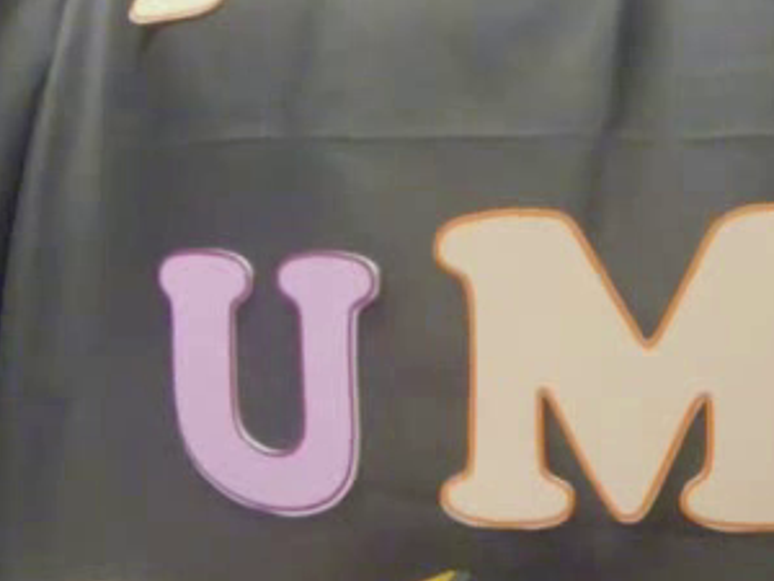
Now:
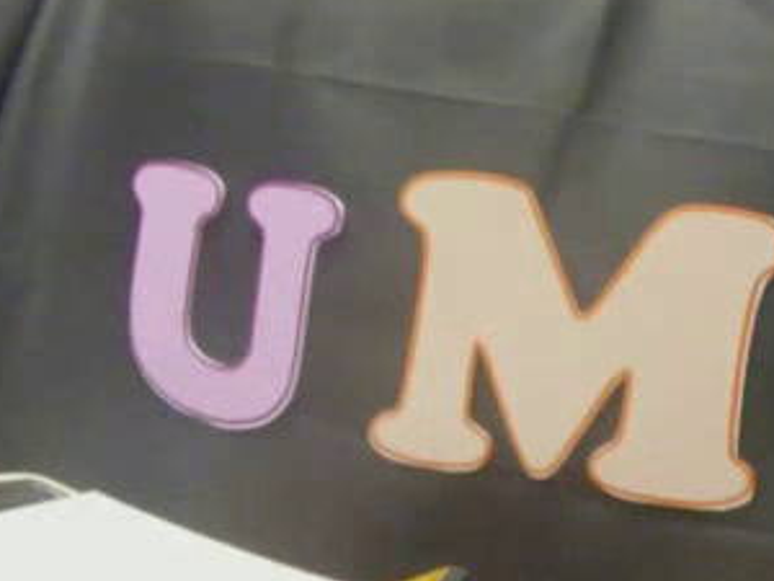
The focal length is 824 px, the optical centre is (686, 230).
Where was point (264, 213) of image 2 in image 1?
[296, 287]
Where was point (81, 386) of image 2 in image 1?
[140, 493]
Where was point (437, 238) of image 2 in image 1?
[480, 285]
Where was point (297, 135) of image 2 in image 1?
[318, 202]
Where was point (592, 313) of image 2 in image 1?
[657, 338]
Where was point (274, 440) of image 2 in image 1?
[345, 521]
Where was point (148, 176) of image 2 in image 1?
[172, 269]
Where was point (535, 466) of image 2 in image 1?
[624, 509]
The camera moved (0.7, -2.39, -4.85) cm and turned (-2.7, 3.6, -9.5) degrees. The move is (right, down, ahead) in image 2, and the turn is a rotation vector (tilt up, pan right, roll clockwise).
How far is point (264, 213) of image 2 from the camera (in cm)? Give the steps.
In image 1: (296, 287)
Lens distortion: too large to triangulate
Depth by eye ≈ 72.8 cm
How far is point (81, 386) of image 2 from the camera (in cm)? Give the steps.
In image 1: (140, 493)
Lens distortion: too large to triangulate
Depth by eye ≈ 69.5 cm
